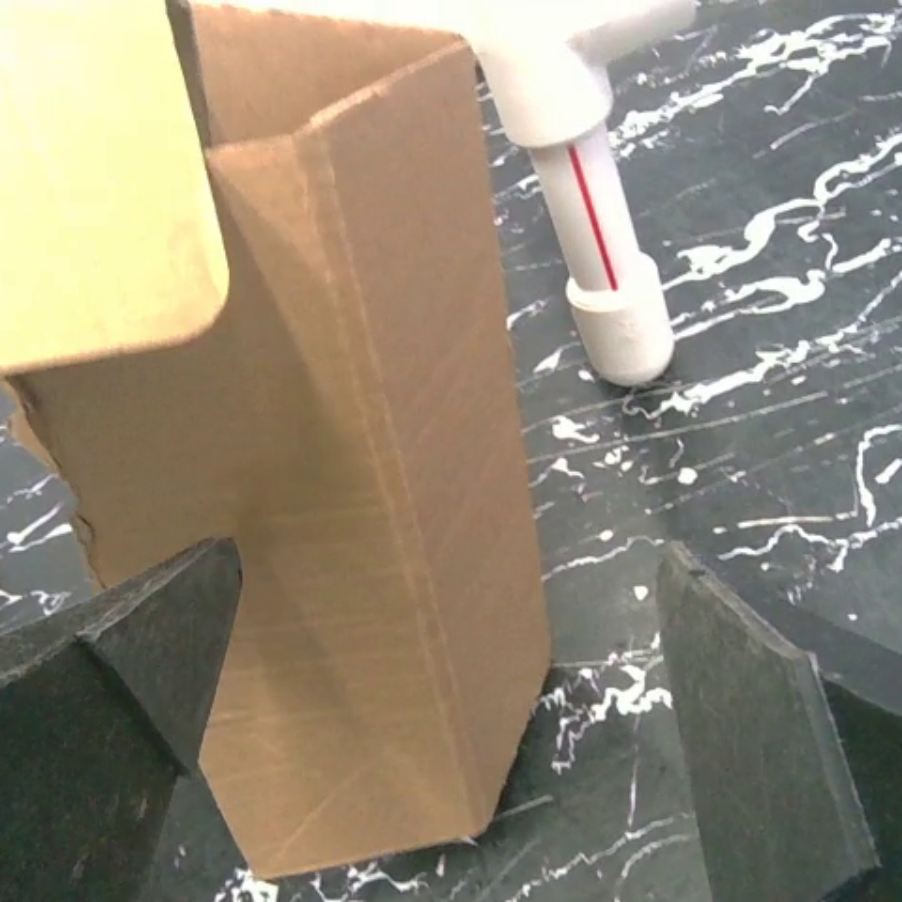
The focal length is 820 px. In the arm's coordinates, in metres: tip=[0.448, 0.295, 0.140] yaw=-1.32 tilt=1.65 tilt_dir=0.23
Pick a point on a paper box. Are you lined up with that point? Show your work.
Paper box: pixel (309, 433)
Going straight down, the gripper lands at: (588, 800)
Error right in the picture: about -0.015 m
Error up in the picture: about 0.012 m
Picture right, in the arm's axes = (cos(yaw), sin(yaw)) = (cos(-1.32), sin(-1.32)) = (0.248, -0.969)
Picture up, in the arm's axes = (-sin(yaw), cos(yaw)) = (0.969, 0.248)
Move = error right * picture right + error up * picture up = -0.015 * (0.248, -0.969) + 0.012 * (0.969, 0.248) = (0.008, 0.018) m
New position = tip + move = (0.448, 0.295) + (0.008, 0.018) = (0.456, 0.313) m
Distance to move = sqrt(0.008^2 + 0.018^2) = 0.01970 m
Lined up (within 0.02 m)? 0.01970 < 0.02, so yes
